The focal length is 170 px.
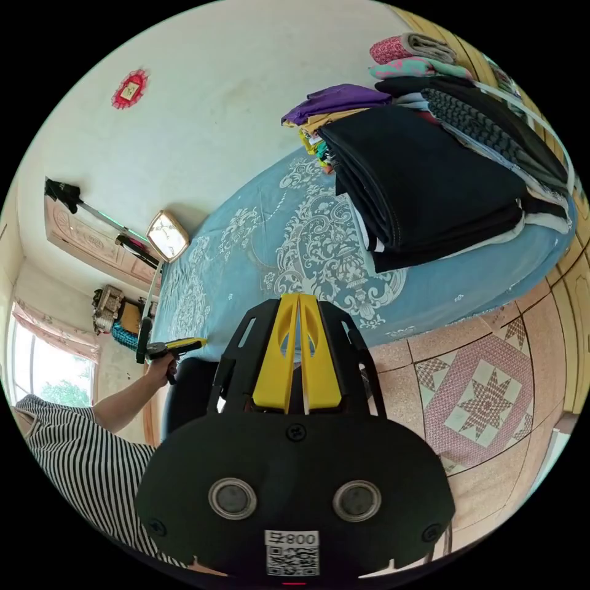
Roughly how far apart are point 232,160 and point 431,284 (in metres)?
1.245

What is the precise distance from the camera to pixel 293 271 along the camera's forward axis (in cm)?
50.2

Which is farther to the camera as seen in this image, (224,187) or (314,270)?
(224,187)

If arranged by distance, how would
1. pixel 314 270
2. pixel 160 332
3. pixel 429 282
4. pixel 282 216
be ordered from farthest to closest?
1. pixel 160 332
2. pixel 282 216
3. pixel 314 270
4. pixel 429 282

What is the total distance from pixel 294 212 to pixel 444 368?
102.6 cm

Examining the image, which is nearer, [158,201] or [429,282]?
[429,282]

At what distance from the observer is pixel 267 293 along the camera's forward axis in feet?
1.734

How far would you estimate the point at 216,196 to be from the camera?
1.058 metres

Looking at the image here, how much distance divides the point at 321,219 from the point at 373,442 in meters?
0.573

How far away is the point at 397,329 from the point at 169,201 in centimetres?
159.5

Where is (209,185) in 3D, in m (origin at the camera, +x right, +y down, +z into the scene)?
(-0.623, -0.813, 0.964)

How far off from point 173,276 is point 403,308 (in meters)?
1.546

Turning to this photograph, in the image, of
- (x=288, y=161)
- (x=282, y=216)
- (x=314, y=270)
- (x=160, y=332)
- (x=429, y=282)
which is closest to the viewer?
(x=429, y=282)

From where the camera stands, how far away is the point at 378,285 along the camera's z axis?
35.8 cm

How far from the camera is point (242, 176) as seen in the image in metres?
0.965

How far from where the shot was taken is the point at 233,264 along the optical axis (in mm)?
707

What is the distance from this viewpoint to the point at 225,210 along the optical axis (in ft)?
3.314

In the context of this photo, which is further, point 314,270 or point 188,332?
point 188,332

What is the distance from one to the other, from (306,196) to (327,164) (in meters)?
0.160

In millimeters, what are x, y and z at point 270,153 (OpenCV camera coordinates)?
(-176, -933, 857)

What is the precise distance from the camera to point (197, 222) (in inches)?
47.63

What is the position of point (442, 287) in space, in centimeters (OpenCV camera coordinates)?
(30.8, -2.8, 29.0)

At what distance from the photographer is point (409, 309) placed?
328 millimetres
